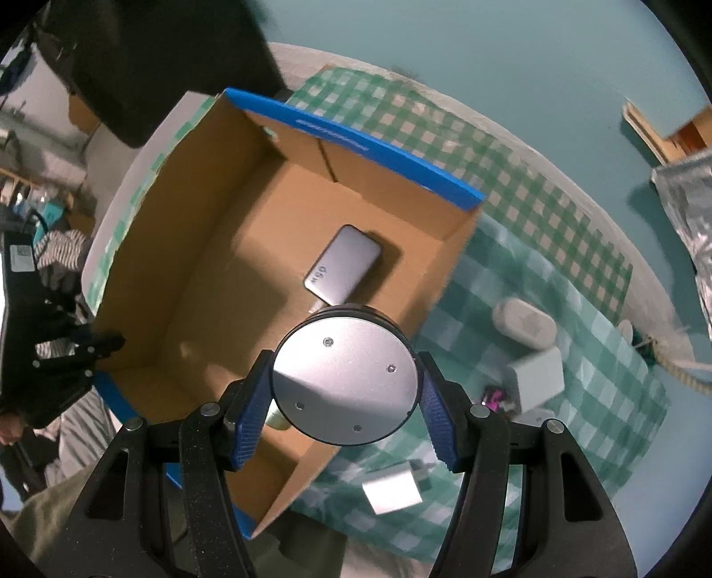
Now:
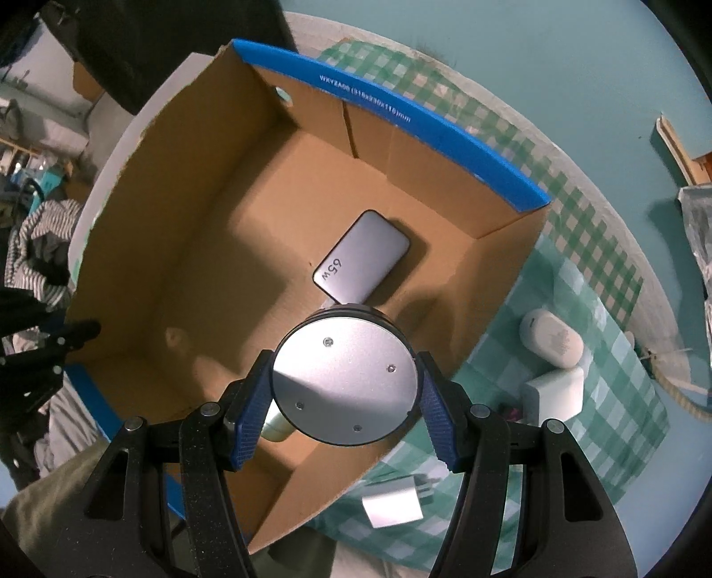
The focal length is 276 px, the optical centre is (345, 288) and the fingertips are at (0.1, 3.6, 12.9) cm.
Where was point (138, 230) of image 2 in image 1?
[153, 253]
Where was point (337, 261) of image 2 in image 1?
[323, 268]
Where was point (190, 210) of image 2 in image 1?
[197, 234]
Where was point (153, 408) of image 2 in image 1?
[170, 412]
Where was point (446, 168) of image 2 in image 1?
[403, 184]
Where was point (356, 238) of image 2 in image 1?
[337, 249]
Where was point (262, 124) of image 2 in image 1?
[254, 158]
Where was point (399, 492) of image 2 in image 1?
[396, 476]
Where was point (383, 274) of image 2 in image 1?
[361, 276]
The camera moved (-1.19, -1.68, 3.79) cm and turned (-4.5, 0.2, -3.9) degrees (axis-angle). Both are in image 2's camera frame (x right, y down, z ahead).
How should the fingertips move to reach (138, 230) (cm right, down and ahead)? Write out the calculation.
Same point in image 1: (153, 253)
Lens distortion: too large to triangulate
Estimated depth ≈ 17.0 cm
Right of the camera ≈ -16.5 cm
Down from the camera ≈ -4.6 cm
From the fingertips = (right, down, depth) − fingertips = (-16.5, -4.6, 17.0) − (0.1, 3.6, 12.9) = (-16.6, -8.2, 4.1) cm
Between the fingers? no
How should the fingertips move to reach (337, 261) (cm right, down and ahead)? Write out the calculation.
Same point in image 1: (323, 268)
Lens distortion: small
With the camera's turn undone = (323, 268) rotated by (4.5, -0.2, 3.9) degrees = (324, 245)
Shift in y = 245 − 261 = -16 px
Pixels from centre = 245 − 288 = -43 px
Depth = (focal length × move down − pixels from centre × move ahead) ÷ shift = (276 × (-1.68) − (-43) × 3.79) ÷ (-16) = (-463.68 − (-162.97)) ÷ (-16) = -300.71 ÷ (-16) = 18.8 cm
Right of the camera = (x − centre x) × depth ÷ focal length = (337 − 345) × 18.8 ÷ 276 = -0.5 cm
Down from the camera = (y − centre y) × depth ÷ focal length = (261 − 288) × 18.8 ÷ 276 = -1.8 cm
From the fingertips = (right, down, depth) − fingertips = (-0.5, -1.8, 18.8) − (0.1, 3.6, 12.9) = (-0.6, -5.4, 5.9) cm
Between the fingers? no
